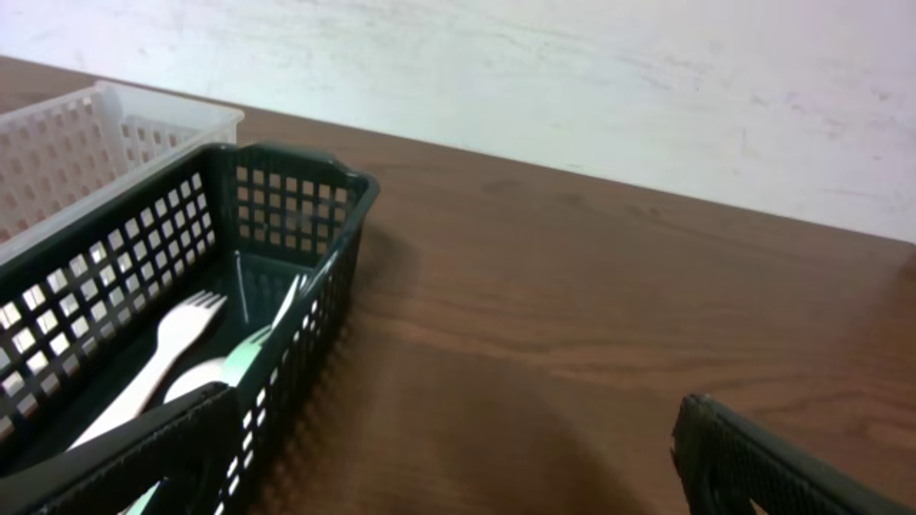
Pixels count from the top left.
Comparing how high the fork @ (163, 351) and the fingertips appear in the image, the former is higher.
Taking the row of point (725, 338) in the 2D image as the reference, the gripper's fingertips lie below it.
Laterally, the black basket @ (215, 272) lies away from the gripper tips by 17 centimetres to the left.
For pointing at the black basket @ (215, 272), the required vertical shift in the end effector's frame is down.
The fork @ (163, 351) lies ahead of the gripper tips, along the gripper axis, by 15 centimetres.
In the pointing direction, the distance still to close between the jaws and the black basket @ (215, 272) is 22 centimetres.
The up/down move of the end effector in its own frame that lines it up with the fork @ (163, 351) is 9 centimetres down.
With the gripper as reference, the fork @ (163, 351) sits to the left.
